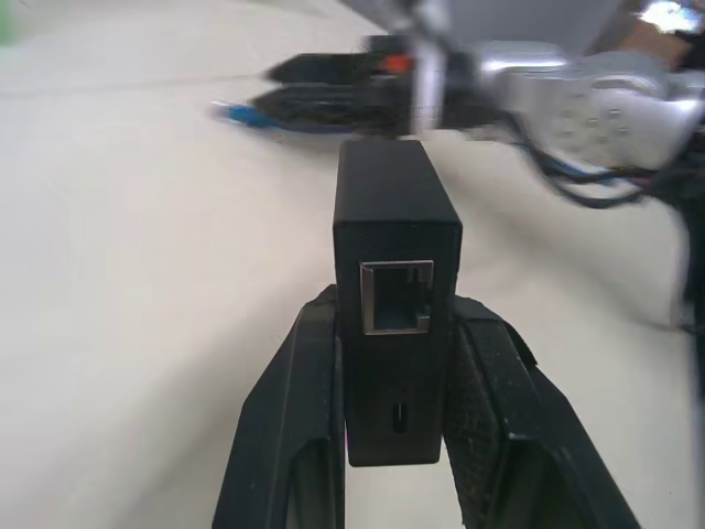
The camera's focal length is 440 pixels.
Camera-to-pixel (673, 152) range? -> 232 millimeters
From the viewpoint of this shot, is pixel (177, 387) under 70 millimeters away? -> No
Which is farther out, pixel (687, 399) or pixel (151, 513)? -> Pixel (687, 399)
Work out how far pixel (370, 311) is from the camera's viewpoint. -> 74 millimeters
distance pixel (370, 311) and pixel (673, 152) -> 243 millimeters
How distant is pixel (151, 513) from pixel (177, 387)? -> 41 millimeters
Taking 500 millimeters as the threshold, is pixel (578, 86) beyond it from the camera? -> No
